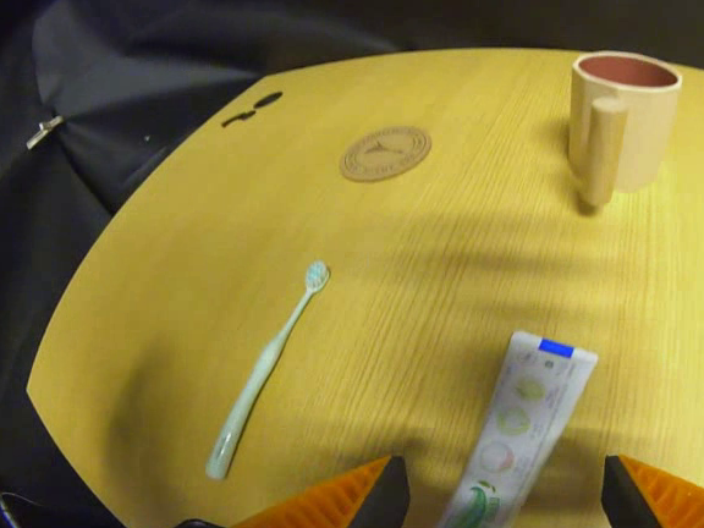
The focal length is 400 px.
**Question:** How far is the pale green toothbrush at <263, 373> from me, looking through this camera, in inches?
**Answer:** Maybe 9.9 in.

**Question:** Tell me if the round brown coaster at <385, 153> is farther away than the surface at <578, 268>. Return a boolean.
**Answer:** True

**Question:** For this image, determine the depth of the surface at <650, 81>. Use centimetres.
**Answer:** 20.4 cm.

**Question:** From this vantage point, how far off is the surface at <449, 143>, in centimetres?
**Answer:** About 35.5 cm from the camera.

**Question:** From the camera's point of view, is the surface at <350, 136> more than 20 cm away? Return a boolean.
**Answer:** True

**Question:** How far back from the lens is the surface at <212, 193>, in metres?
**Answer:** Around 0.463 m.

